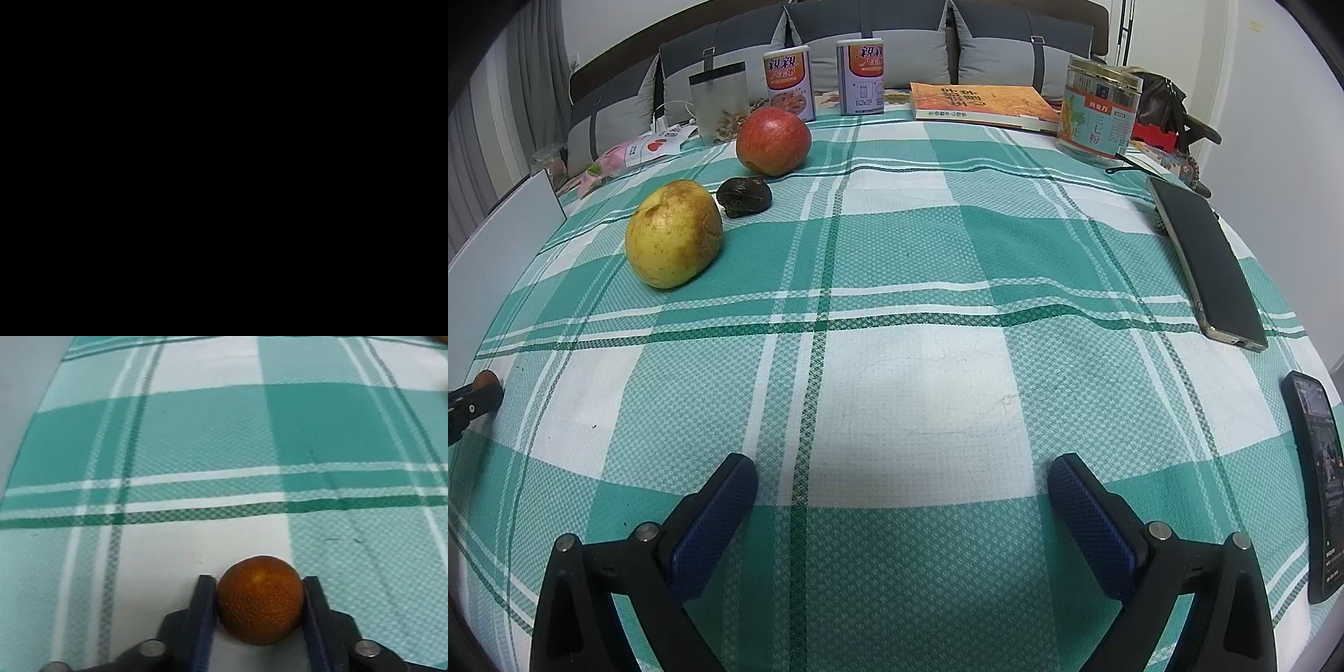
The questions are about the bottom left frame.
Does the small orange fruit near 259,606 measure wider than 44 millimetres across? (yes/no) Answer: no
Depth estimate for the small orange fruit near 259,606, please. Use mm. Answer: That's 99 millimetres.
